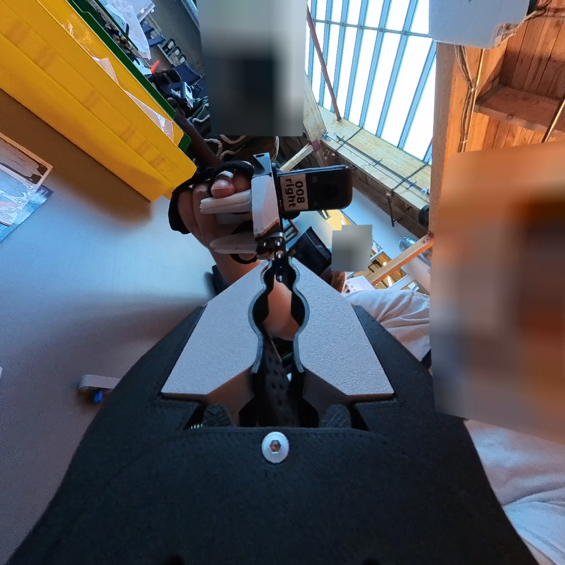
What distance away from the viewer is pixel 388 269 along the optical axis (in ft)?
14.56

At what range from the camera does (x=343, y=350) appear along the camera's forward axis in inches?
3.02

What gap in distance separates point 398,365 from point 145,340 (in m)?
0.22

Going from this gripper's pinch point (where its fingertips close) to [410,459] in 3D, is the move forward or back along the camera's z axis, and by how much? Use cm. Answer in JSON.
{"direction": "back", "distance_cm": 10.5}

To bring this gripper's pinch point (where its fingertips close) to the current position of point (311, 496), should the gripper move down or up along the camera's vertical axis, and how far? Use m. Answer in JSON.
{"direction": "down", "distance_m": 0.054}

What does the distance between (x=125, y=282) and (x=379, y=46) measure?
698.8cm

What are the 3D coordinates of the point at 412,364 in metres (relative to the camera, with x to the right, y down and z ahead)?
(0.040, 0.025, 0.072)

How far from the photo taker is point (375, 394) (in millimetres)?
64

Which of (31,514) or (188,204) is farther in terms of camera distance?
(188,204)

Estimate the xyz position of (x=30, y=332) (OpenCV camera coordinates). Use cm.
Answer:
(-15.7, 3.1, 14.7)

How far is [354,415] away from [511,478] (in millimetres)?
399

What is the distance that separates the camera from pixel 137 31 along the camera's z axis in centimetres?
116.5

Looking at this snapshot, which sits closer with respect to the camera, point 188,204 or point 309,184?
point 188,204

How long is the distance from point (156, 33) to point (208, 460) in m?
5.97

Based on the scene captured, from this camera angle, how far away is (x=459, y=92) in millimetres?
2392

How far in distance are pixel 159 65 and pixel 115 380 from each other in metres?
6.04

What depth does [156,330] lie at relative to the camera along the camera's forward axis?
9.28 inches

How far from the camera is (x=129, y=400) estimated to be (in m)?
0.06

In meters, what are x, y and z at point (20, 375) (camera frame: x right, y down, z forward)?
(-0.145, 0.051, 0.131)

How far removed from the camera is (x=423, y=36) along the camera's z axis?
155.85 inches

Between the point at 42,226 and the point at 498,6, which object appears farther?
the point at 498,6

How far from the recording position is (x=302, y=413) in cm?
33.2

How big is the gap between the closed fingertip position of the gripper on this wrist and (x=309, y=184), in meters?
0.15

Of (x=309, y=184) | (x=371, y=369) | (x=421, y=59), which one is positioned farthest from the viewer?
(x=421, y=59)

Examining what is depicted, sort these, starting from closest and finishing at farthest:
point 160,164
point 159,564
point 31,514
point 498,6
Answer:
1. point 159,564
2. point 31,514
3. point 160,164
4. point 498,6

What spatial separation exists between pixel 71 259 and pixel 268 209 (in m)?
0.18

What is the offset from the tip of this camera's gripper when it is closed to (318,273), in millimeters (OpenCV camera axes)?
(277, -53, 1680)
